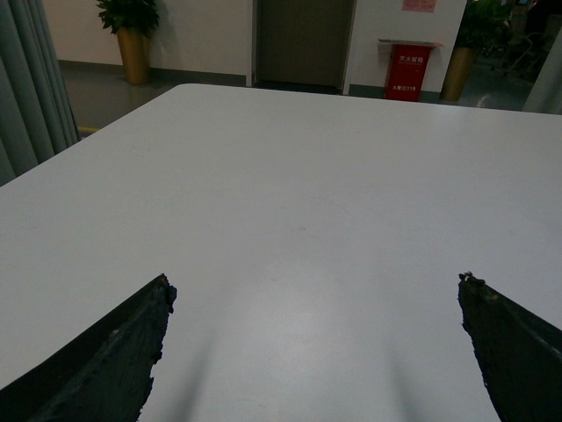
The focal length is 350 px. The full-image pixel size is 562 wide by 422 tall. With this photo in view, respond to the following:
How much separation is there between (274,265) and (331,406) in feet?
0.348

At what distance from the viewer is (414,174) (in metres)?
0.399

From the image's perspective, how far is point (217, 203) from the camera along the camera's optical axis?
0.320 meters

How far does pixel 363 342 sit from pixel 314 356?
3.0 cm

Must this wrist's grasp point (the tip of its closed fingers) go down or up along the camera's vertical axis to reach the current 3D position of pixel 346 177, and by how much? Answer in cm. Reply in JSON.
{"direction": "up", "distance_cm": 6.4}

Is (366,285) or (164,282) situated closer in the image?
(164,282)

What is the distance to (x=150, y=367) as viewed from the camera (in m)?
0.088

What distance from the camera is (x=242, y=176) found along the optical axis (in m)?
0.371

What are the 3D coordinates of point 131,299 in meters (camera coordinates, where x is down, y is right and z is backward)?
(0.020, -0.037, -0.086)

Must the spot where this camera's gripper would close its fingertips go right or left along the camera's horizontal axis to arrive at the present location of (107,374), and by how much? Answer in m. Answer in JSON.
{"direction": "left", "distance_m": 0.043}

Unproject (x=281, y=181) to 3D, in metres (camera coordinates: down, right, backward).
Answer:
(-0.036, 0.000, -0.365)

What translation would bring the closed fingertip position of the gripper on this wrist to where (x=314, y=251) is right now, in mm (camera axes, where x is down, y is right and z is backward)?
(5, 17, -163)

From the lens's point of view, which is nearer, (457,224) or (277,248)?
(277,248)

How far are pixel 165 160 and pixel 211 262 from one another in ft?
0.642

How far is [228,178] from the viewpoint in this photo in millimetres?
365

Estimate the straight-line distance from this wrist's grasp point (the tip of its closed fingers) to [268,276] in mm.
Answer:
139

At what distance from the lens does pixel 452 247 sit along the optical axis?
281 millimetres

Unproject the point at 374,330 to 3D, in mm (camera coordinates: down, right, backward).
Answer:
(66, 54, -203)

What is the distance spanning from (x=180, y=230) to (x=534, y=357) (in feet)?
0.809

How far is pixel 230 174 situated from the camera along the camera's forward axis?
37.4 centimetres

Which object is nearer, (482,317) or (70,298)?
(482,317)

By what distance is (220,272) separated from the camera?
23.9 centimetres

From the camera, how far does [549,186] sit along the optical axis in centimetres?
39.1

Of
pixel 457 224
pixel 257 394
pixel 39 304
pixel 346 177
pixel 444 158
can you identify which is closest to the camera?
pixel 257 394

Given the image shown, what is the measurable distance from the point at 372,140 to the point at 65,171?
15.04 inches

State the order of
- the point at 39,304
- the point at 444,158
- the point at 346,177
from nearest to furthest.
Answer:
the point at 39,304 < the point at 346,177 < the point at 444,158

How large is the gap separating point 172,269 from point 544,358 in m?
0.213
